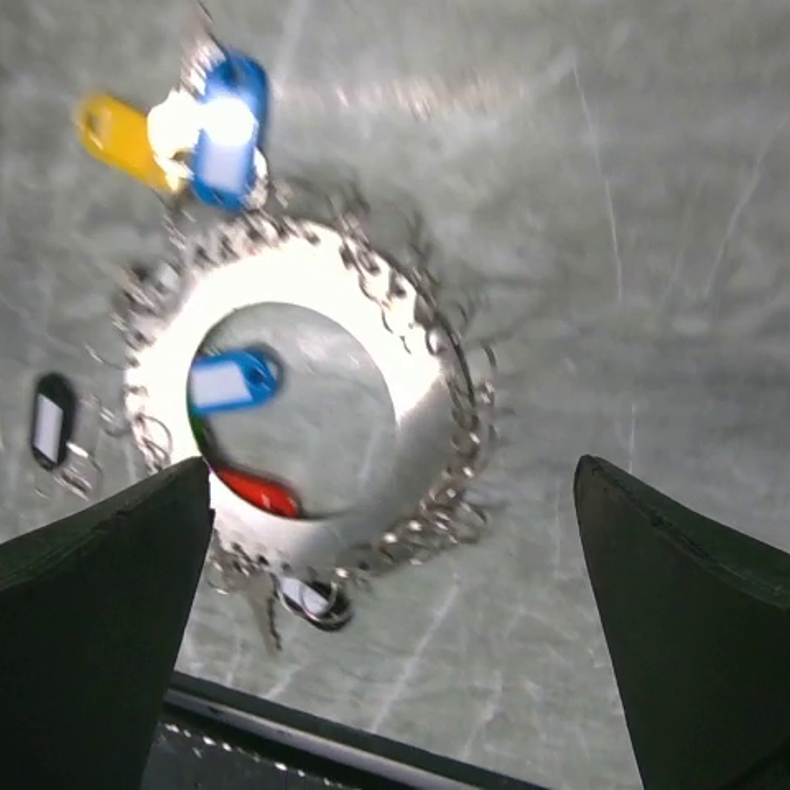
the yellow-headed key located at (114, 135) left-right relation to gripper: left
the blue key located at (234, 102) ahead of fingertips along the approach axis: 12.6 cm
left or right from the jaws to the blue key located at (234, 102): left
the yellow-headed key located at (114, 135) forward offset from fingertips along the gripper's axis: 13.5 cm
